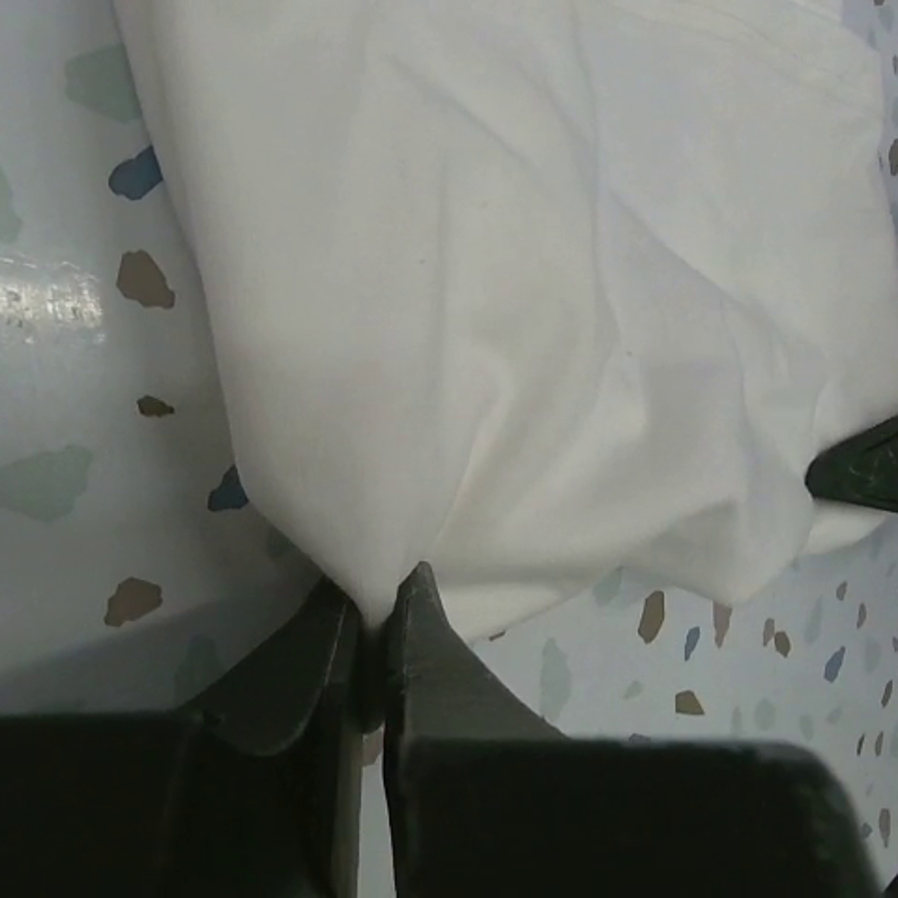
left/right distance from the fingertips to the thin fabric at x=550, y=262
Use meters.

0.037 meters right, roughly.

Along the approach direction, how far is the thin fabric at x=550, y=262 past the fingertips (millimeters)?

Around 60 millimeters to go.

